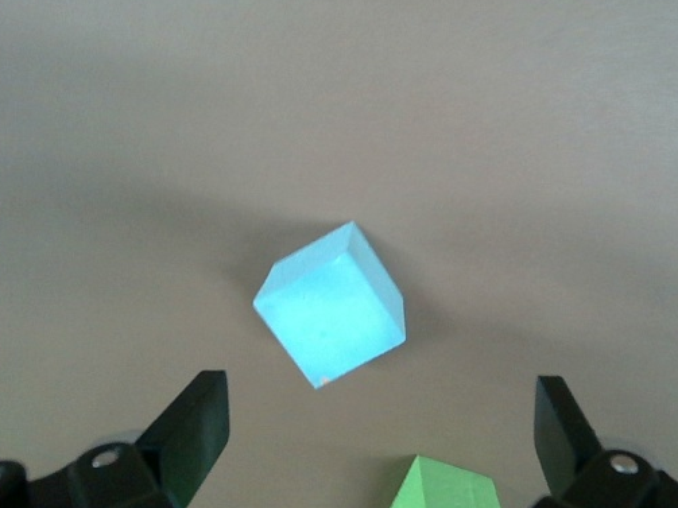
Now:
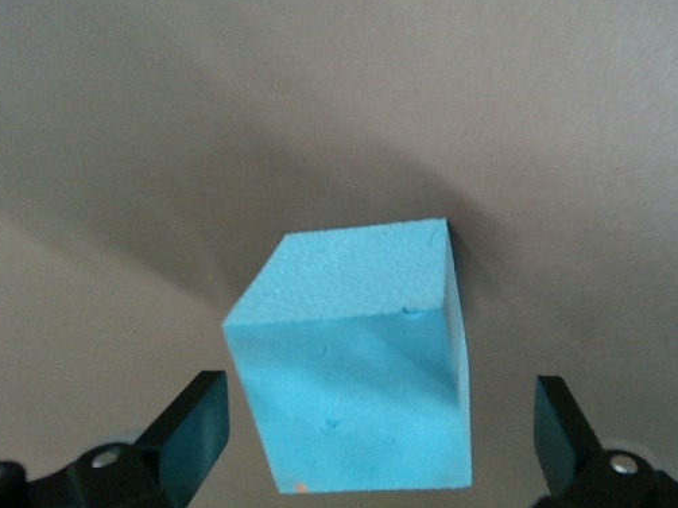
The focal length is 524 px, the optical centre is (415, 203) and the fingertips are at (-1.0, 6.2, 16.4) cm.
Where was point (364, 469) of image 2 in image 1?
[351, 352]
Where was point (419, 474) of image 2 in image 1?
[378, 344]
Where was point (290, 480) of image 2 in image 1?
[317, 377]
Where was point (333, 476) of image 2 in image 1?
[337, 364]
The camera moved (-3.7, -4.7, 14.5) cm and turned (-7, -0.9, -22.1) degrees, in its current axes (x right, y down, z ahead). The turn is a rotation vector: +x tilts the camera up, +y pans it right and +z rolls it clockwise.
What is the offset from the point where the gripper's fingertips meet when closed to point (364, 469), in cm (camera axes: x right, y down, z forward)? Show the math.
Same point in image 1: (351, 352)
Lens distortion: small
Without the rotation = (351, 352) rotated by (7, 0.9, 22.1) degrees = (323, 254)
Shift in y = 254 - 469 = -215 px
Pixels from centre = 254 - 203 = 51 px
Depth = (focal length * move down - pixels from centre * move ahead) / shift = (524 * (-4.7) - 51 * 14.5) / (-215) = (-2462.8 - 739.5) / (-215) = -3202.3 / (-215) = 14.9 cm
Right of the camera = (x - centre x) * depth / focal length = (364 - 415) * 14.9 / 524 = -1.5 cm
Down from the camera = (y - centre y) * depth / focal length = (469 - 203) * 14.9 / 524 = 7.6 cm
From the fingertips = (right, down, depth) - fingertips = (-1.5, 7.6, 14.9) - (-1.0, 6.2, 16.4) = (-0.5, 1.4, -1.5) cm
Would closing now pinch that exact spot? maybe
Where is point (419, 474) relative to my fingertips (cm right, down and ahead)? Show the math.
Same point in image 1: (378, 344)
Lens distortion: small
Without the rotation = (378, 344) rotated by (7, 0.9, 22.1) degrees = (350, 257)
Shift in y = 257 - 474 = -217 px
Pixels from centre = 257 - 203 = 54 px
Depth = (focal length * move down - pixels from centre * move ahead) / shift = (524 * (-4.7) - 54 * 14.5) / (-217) = (-2462.8 - 783) / (-217) = -3245.8 / (-217) = 15.0 cm
Right of the camera = (x - centre x) * depth / focal length = (419 - 415) * 15.0 / 524 = 0.1 cm
Down from the camera = (y - centre y) * depth / focal length = (474 - 203) * 15.0 / 524 = 7.8 cm
From the fingertips = (right, down, depth) - fingertips = (0.1, 7.8, 15.0) - (-1.0, 6.2, 16.4) = (1.1, 1.6, -1.4) cm
Would closing now pinch that exact spot? maybe
